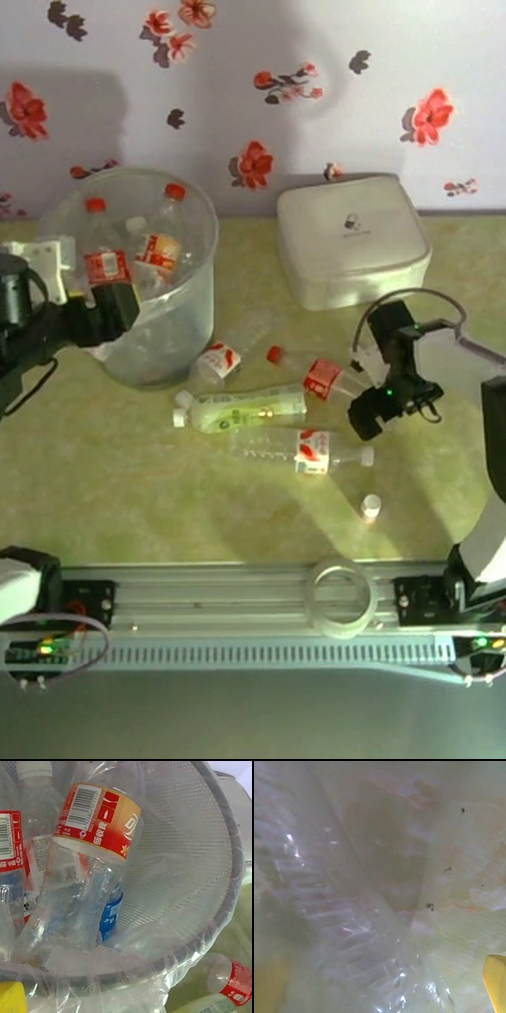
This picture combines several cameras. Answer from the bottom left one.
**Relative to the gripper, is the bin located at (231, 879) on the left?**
no

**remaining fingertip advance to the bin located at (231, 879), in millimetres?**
109

